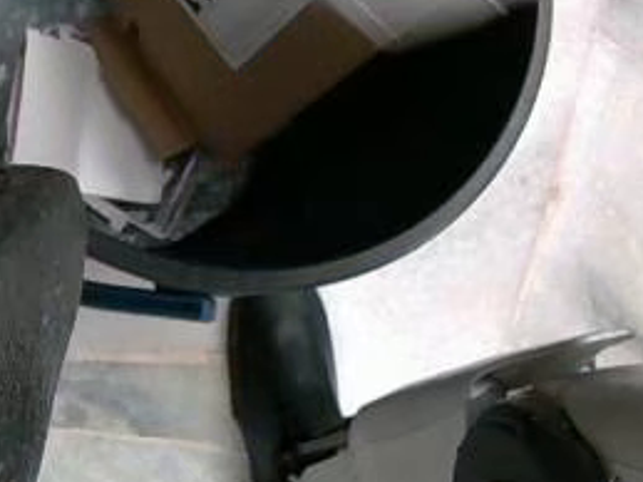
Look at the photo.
I need to know which of pixel <95, 465> and pixel <497, 93> is farther from the camera. Tell me briefly.
Checking pixel <95, 465> against pixel <497, 93>, the farther from the camera turns out to be pixel <95, 465>.
I need to know which of pixel <58, 306> and pixel <214, 145> is farther from the camera. Tell me briefly.
Checking pixel <58, 306> against pixel <214, 145>, the farther from the camera turns out to be pixel <214, 145>.
I need to know which of pixel <577, 48> and pixel <177, 55> is farther from the camera. Tell me briefly.
Checking pixel <577, 48> against pixel <177, 55>, the farther from the camera turns out to be pixel <577, 48>.
What's the straight distance from pixel <95, 465> over to pixel <577, 48>, in cm? Tell me briefly.
The 3D distance between pixel <95, 465> and pixel <577, 48> comes to 46.6 cm.
Pixel <487, 331> is how far from the camera, in cm? Tell me briefly.
From the viewpoint of this photo, pixel <487, 331> is 73.4 cm away.
how far away is pixel <177, 55> from pixel <58, 306>
Use cm. Tell me briefly.
The estimated distance from pixel <177, 55> to pixel <58, 306> is 49.8 cm.
